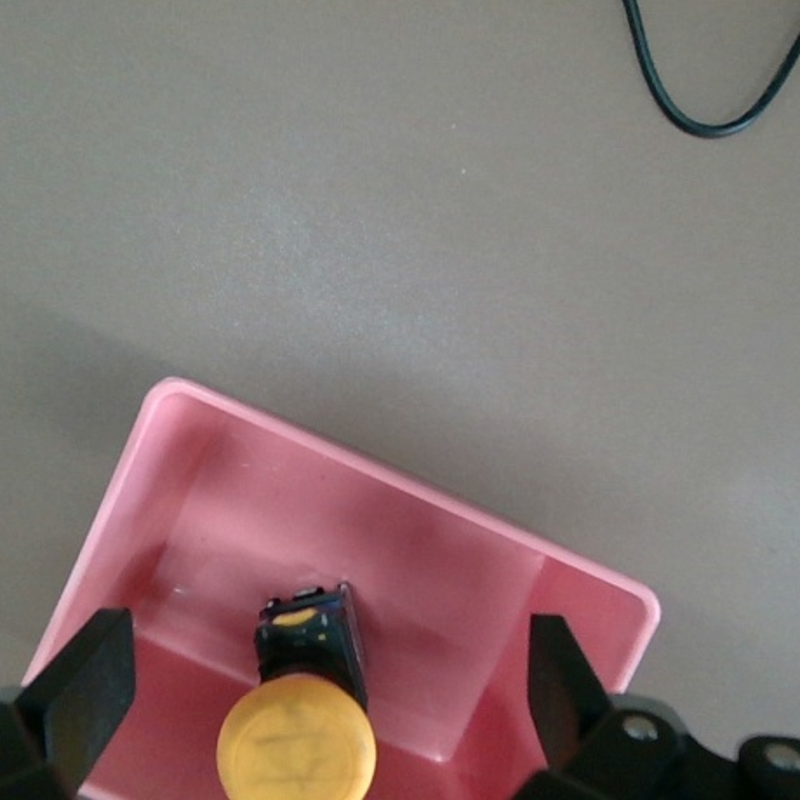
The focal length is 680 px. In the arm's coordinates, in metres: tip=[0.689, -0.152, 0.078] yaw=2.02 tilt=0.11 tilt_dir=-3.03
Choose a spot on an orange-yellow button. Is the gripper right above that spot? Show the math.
Orange-yellow button: at (294, 743)
Going straight down, the gripper lands at: (341, 550)
Error right in the picture ≈ -0.010 m
Error up in the picture ≈ -0.026 m
Picture right, in the arm's axes = (cos(yaw), sin(yaw)) = (cos(2.02), sin(2.02)) = (-0.434, 0.901)
Picture up, in the arm's axes = (-sin(yaw), cos(yaw)) = (-0.901, -0.434)
Move = error right * picture right + error up * picture up = -0.010 * (-0.434, 0.901) + (-0.026) * (-0.901, -0.434) = (0.028, 0.002) m
Target = tip + move = (0.689, -0.152) + (0.028, 0.002) = (0.717, -0.150) m
Distance to move = sqrt(0.028^2 + 0.002^2) = 0.028 m
Lined up (within 0.02 m)? 0.028 >= 0.02, so no
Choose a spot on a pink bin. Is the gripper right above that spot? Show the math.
Pink bin: at (413, 531)
Going straight down, the gripper lands at: (341, 550)
Error right in the picture ≈ 0.026 m
Error up in the picture ≈ 0.006 m
Picture right, in the arm's axes = (cos(yaw), sin(yaw)) = (cos(2.02), sin(2.02)) = (-0.434, 0.901)
Picture up, in the arm's axes = (-sin(yaw), cos(yaw)) = (-0.901, -0.434)
Move = error right * picture right + error up * picture up = 0.026 * (-0.434, 0.901) + 0.006 * (-0.901, -0.434) = (-0.017, 0.021) m
Target = tip + move = (0.689, -0.152) + (-0.017, 0.021) = (0.672, -0.131) m
Distance to move = sqrt((-0.017)^2 + 0.021^2) = 0.027 m
Lined up (within 0.02 m)? 0.027 >= 0.02, so no
